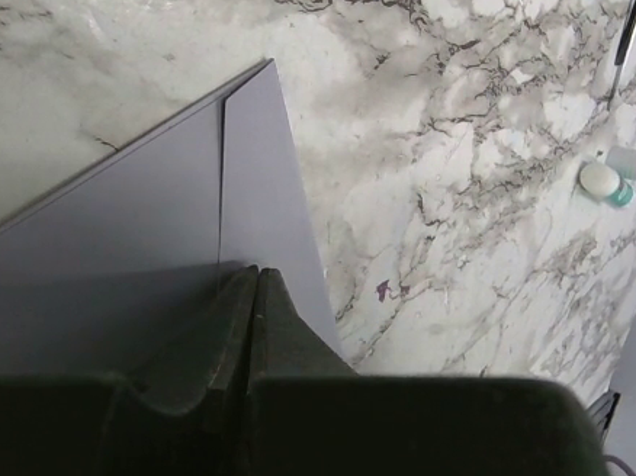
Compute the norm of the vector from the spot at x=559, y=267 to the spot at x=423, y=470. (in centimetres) 38.6 centimetres
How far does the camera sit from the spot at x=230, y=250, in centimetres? 14.6 centimetres
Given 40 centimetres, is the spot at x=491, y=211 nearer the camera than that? yes
